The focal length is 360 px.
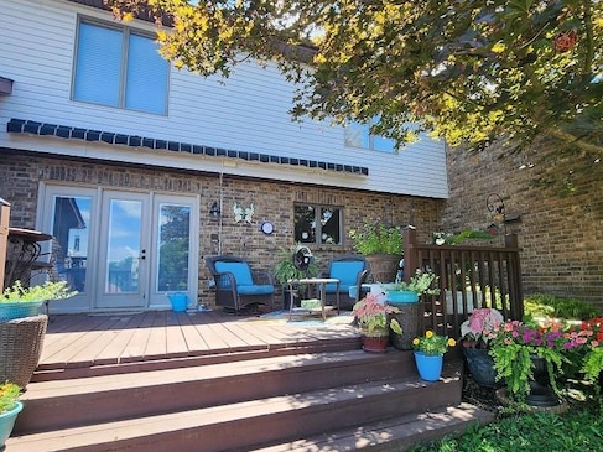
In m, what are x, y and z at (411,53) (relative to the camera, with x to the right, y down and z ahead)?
(0.97, -1.50, 3.23)

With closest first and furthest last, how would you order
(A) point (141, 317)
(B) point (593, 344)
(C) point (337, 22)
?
(B) point (593, 344) < (C) point (337, 22) < (A) point (141, 317)

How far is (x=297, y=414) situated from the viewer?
2.45m

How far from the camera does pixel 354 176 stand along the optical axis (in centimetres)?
789

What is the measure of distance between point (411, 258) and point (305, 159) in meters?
4.46

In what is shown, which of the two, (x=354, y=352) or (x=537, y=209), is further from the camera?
(x=537, y=209)

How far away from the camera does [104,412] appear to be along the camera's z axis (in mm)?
2295

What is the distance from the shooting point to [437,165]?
9.15 meters

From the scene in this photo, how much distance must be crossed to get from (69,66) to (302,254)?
16.2 ft

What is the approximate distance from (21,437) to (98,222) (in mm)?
4648

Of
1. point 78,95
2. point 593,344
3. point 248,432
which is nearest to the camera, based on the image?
point 248,432

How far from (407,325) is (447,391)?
0.64m

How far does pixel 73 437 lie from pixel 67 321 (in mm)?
3339

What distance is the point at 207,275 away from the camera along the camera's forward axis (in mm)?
6640

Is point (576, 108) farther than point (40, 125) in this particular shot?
No

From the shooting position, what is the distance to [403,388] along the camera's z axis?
2885 mm

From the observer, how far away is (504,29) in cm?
247

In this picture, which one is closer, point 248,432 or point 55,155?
point 248,432

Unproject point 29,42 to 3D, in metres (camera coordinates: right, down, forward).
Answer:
(-4.29, -2.87, 5.90)

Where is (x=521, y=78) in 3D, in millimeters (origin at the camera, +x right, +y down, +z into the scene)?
(2456, -1631, 4070)

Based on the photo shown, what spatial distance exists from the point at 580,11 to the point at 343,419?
389 cm

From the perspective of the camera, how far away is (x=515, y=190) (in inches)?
288

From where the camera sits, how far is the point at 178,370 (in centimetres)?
274
